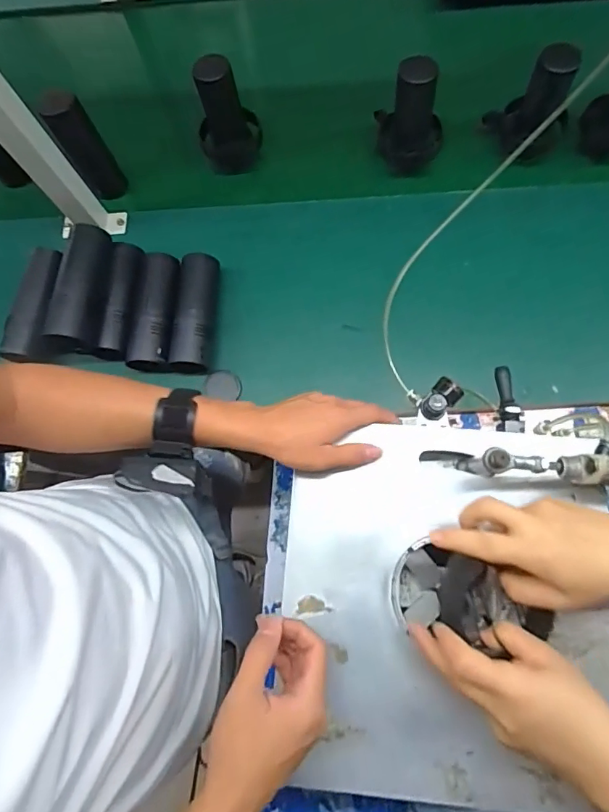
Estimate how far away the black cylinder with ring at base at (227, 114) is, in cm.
70.9
